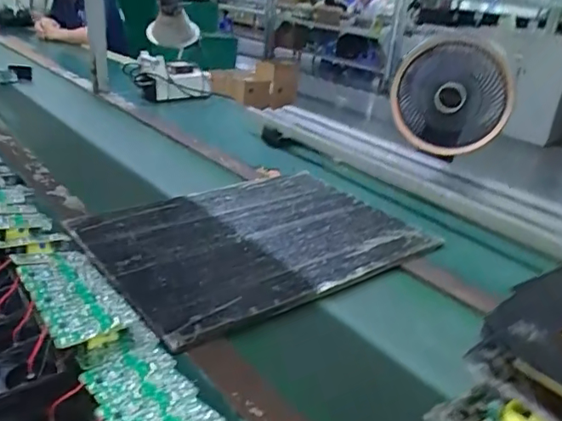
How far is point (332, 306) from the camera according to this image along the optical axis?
0.662 metres

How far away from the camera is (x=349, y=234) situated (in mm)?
799

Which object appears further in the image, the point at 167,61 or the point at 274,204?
the point at 167,61

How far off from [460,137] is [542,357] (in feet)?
3.399

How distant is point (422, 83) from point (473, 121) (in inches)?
5.78

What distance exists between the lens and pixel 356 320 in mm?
658

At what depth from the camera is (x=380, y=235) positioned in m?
0.819

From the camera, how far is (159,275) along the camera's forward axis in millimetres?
648

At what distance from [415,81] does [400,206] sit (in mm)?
407

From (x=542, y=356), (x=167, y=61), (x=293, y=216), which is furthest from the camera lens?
(x=167, y=61)

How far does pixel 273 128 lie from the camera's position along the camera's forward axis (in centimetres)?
121.3

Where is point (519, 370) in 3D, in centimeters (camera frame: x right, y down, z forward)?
(13.1, 8.8, 29.1)

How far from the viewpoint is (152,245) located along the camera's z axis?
733 millimetres

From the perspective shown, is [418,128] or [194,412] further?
[418,128]

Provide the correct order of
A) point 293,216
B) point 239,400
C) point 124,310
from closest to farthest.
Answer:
point 124,310 < point 239,400 < point 293,216

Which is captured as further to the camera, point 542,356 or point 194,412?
point 194,412

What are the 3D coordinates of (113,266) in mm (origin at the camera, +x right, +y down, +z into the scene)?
(-209, 70, 664)

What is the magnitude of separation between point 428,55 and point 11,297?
98.3 cm

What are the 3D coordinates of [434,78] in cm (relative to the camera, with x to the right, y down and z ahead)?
(34.1, -29.5, 118.7)

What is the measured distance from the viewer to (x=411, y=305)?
0.695 metres

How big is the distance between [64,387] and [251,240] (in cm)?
41.3

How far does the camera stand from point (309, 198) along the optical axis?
0.920m

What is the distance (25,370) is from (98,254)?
0.916ft
